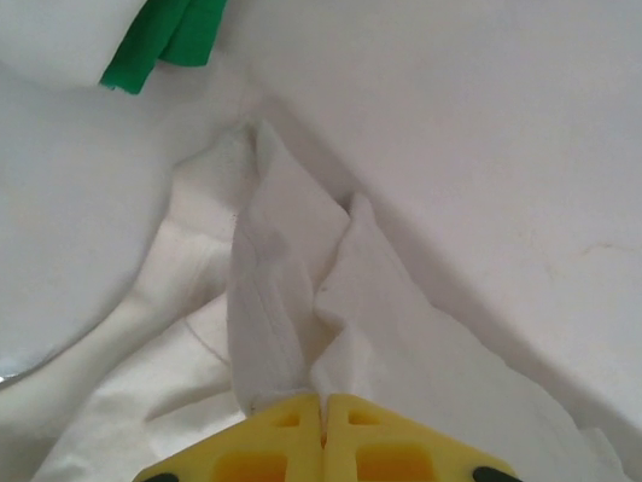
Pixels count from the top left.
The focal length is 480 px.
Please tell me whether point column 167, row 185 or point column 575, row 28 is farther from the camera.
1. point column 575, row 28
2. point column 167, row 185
1

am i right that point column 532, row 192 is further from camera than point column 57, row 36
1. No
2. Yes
2

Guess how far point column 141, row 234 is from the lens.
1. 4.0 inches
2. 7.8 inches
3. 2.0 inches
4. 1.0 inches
2

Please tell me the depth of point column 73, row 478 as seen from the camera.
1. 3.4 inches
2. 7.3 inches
2

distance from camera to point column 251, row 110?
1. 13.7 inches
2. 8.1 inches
2

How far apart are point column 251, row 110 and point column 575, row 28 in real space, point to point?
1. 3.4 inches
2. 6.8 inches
2

